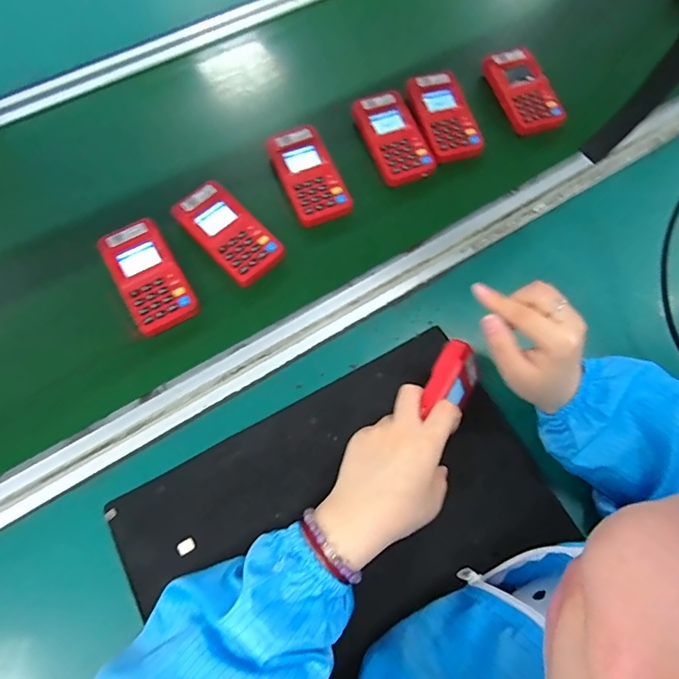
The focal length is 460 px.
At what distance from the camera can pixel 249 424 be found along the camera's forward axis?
0.428 meters

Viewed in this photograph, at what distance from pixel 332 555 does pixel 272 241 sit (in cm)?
32.1

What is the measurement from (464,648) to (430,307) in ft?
0.992

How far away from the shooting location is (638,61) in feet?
2.534

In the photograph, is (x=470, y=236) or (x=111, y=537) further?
(x=470, y=236)

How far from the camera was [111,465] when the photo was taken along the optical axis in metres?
0.416

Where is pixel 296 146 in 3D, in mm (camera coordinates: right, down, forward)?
(-50, -225, 537)

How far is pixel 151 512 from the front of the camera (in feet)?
1.311

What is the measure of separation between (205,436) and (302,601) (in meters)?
0.188

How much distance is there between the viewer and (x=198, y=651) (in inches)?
11.00

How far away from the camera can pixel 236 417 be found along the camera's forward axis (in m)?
0.430

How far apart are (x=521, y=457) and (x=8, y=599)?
45.5 centimetres

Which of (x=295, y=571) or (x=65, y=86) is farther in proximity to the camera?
(x=65, y=86)

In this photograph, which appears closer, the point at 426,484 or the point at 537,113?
the point at 426,484

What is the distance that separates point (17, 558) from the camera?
0.389 metres

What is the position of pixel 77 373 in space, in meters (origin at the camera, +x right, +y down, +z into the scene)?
(-0.292, 0.038, 0.512)

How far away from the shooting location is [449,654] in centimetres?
26.8

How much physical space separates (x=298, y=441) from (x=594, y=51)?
851mm

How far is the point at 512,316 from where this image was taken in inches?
13.97

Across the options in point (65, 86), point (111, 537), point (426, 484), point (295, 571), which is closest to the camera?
point (295, 571)

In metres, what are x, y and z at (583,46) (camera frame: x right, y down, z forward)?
(0.427, -0.512, 0.805)

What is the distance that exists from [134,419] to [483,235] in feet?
1.347

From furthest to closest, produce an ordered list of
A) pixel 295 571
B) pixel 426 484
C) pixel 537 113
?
pixel 537 113 > pixel 426 484 > pixel 295 571
